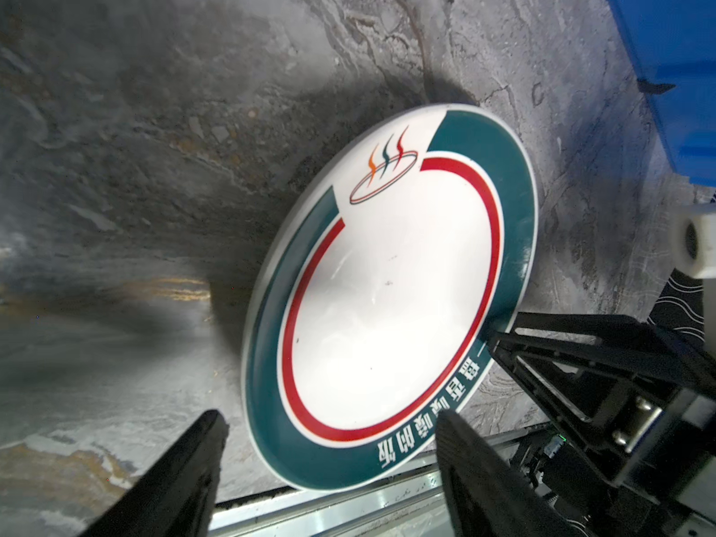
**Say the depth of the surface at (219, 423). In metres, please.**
About 0.095 metres

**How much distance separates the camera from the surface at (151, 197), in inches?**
About 3.4 inches

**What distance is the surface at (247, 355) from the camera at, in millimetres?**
About 96 millimetres

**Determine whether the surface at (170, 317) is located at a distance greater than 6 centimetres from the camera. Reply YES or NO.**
YES

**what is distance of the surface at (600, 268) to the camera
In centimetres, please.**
About 36.3 centimetres

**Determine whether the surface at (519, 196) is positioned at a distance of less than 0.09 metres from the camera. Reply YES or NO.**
NO

